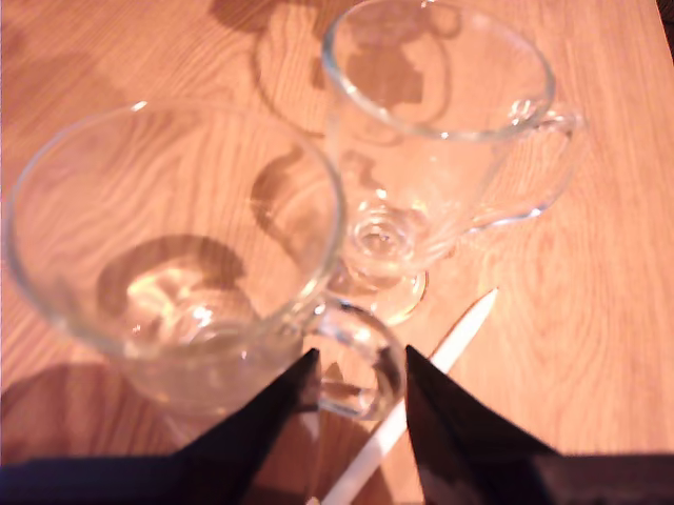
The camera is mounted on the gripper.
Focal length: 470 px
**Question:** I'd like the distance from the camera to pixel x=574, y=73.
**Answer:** 0.33 metres

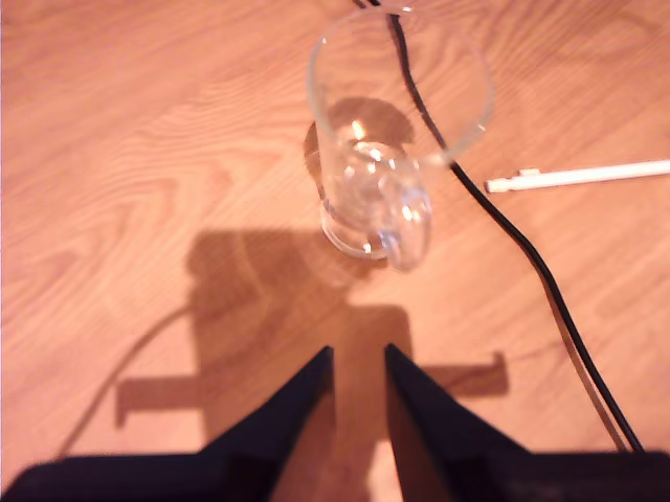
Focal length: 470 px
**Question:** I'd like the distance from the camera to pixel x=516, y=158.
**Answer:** 0.28 metres

